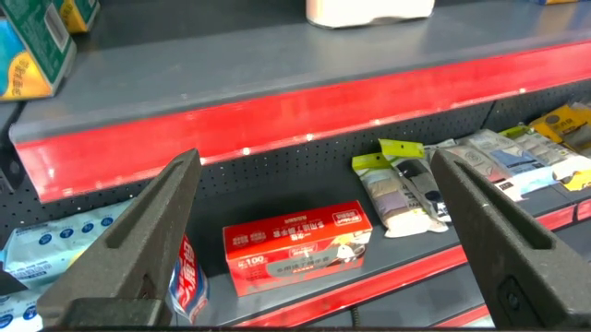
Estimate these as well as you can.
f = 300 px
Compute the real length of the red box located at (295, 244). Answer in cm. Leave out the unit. 23.6
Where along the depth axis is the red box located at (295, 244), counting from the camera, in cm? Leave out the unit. 47.5
